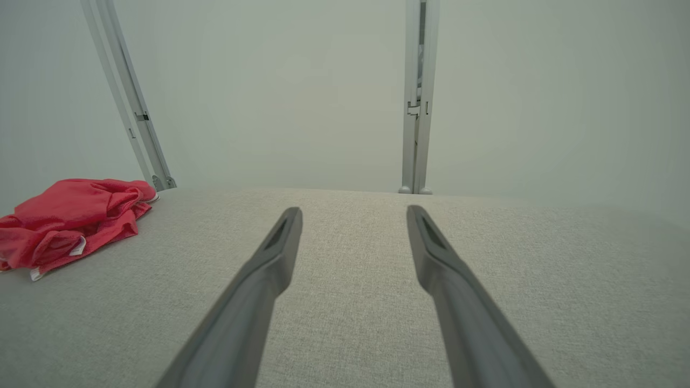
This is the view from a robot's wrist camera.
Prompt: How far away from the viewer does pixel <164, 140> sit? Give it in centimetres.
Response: 105.1 cm

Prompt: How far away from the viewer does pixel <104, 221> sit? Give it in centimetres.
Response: 42.5 cm

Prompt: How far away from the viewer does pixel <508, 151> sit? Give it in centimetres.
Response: 72.5 cm

